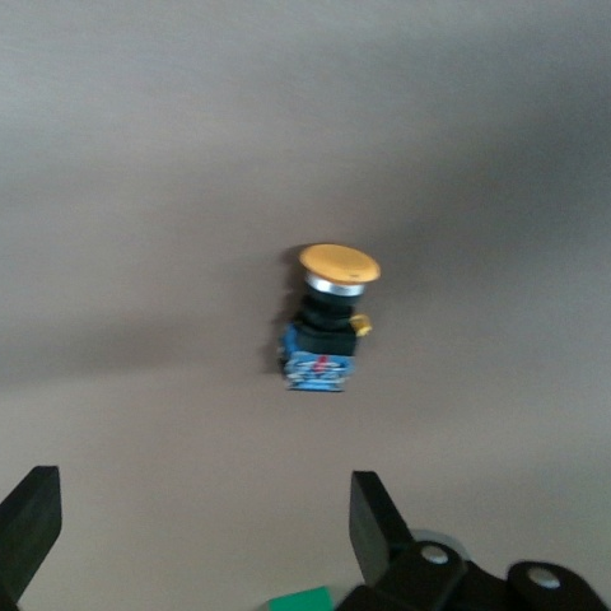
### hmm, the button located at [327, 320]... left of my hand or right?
right

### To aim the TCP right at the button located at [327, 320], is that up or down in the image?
up

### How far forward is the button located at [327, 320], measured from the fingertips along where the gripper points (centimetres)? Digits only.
9.5

